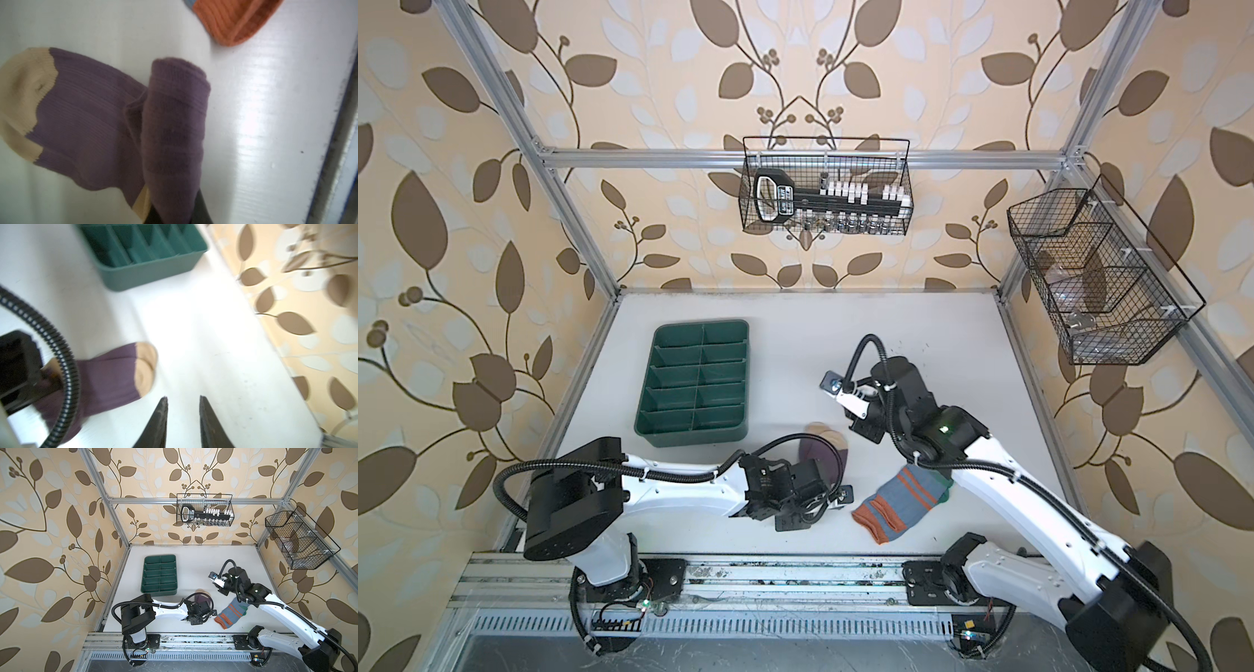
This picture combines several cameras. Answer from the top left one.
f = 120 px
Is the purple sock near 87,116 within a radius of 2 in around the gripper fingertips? no
